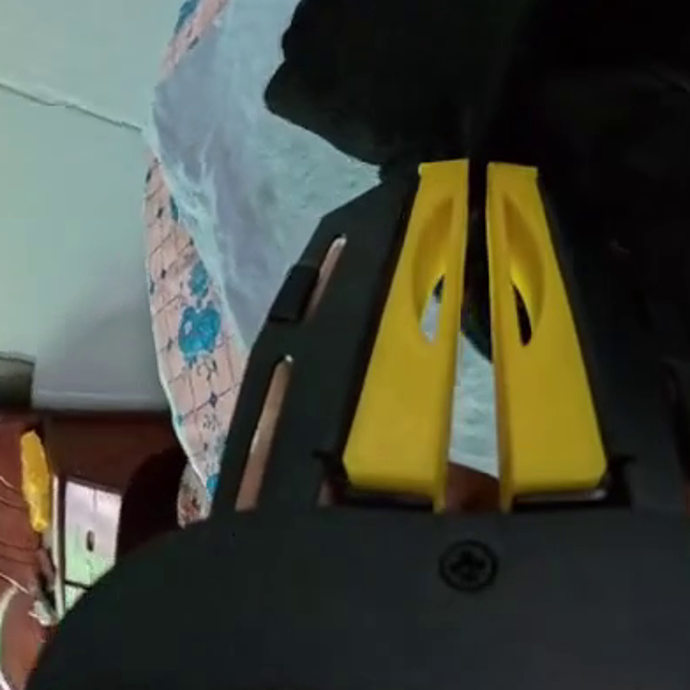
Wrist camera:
depth to the surface at (80, 390) - 147.5 centimeters.
closer: the surface at (135, 493) or the surface at (168, 85) - The surface at (168, 85).
farthest of the surface at (214, 389) and the surface at (127, 369) - The surface at (127, 369).
depth to the surface at (69, 9) - 82.1 centimeters.
